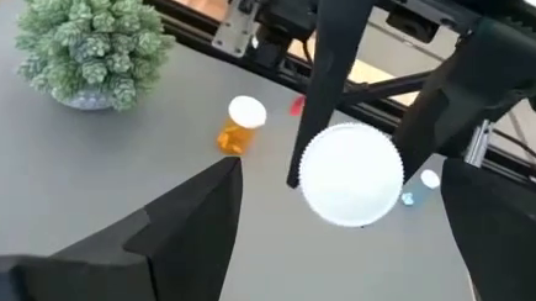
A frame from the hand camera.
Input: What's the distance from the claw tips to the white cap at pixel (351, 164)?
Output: 11 mm
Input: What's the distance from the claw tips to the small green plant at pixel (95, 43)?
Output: 333 mm
